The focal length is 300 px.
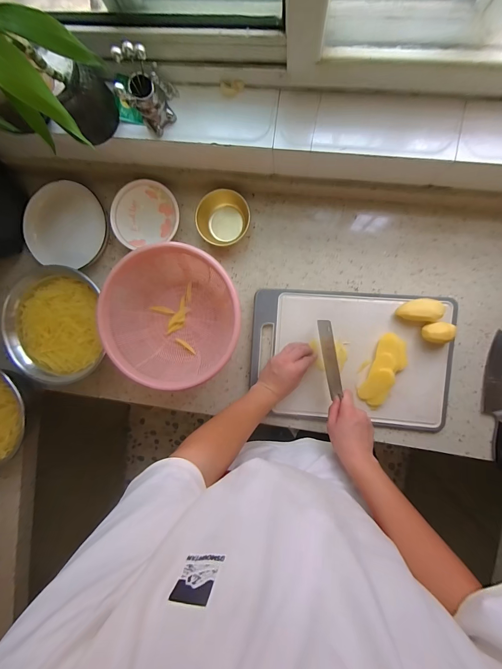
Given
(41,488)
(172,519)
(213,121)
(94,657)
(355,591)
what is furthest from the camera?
(41,488)

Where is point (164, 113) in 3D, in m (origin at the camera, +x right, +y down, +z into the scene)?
(-0.149, -0.382, 0.519)

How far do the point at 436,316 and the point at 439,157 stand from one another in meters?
0.282

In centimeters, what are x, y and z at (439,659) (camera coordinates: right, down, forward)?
(13.7, 23.7, 21.9)

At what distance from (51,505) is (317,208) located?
5.463ft

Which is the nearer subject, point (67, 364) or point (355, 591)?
point (355, 591)

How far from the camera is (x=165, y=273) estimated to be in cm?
67.5

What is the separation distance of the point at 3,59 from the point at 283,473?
0.541 m

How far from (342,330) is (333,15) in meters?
0.510

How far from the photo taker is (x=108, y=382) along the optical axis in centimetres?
75.0

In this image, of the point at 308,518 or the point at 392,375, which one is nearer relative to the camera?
the point at 308,518

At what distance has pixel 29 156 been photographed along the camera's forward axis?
645mm

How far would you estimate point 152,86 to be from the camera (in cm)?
47.0

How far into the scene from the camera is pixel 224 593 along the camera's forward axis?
23.3cm

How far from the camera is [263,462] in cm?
45.8

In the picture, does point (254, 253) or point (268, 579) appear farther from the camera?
point (254, 253)

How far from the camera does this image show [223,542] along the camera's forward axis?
0.942ft

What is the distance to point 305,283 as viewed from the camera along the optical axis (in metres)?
0.671

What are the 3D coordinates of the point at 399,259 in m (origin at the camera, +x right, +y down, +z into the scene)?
(0.318, -0.161, 0.643)

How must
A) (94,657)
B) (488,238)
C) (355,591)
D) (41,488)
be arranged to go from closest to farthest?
(94,657) < (355,591) < (488,238) < (41,488)

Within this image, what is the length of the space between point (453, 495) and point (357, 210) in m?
1.044

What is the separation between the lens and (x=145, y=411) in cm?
155.9

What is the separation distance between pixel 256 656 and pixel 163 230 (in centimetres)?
70.5
